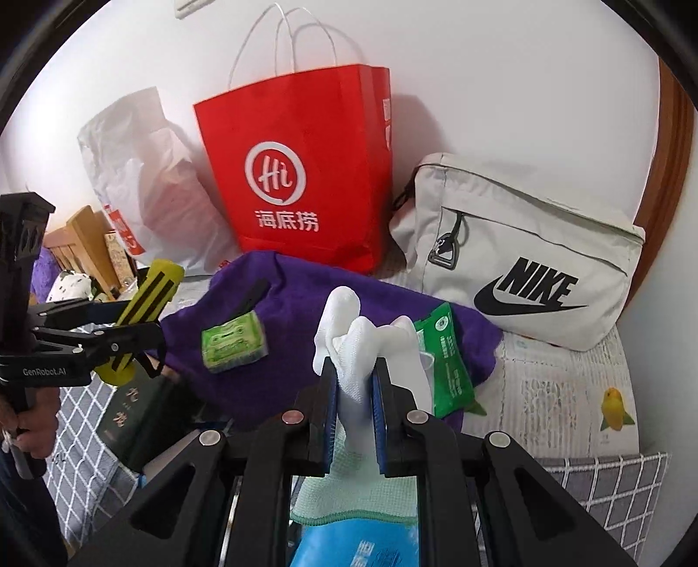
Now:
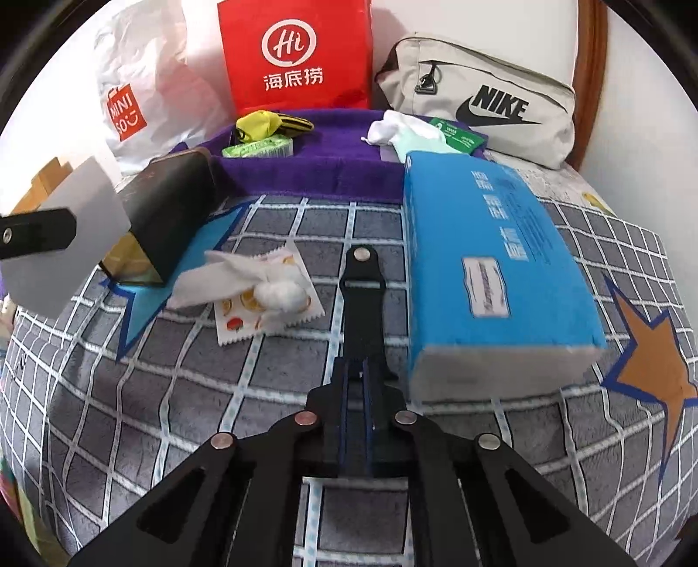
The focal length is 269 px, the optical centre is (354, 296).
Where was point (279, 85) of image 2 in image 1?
[273, 225]
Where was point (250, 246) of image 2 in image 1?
hidden
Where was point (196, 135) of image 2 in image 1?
[196, 265]
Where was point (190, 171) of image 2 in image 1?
[162, 406]
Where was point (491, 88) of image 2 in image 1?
[531, 262]
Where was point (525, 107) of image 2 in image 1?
[570, 287]
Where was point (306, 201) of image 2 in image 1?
hidden
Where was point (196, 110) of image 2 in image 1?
[192, 239]
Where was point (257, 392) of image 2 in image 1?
out of view
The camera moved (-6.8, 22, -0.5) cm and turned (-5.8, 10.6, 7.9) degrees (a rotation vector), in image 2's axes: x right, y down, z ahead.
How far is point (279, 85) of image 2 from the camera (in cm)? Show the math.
Match in image 1: (273, 225)
Lens distortion: too large to triangulate
Estimated depth ≈ 31.2 cm
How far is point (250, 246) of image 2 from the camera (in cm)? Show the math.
Match in image 1: hidden, so can't triangulate
Estimated depth ≈ 18.8 cm
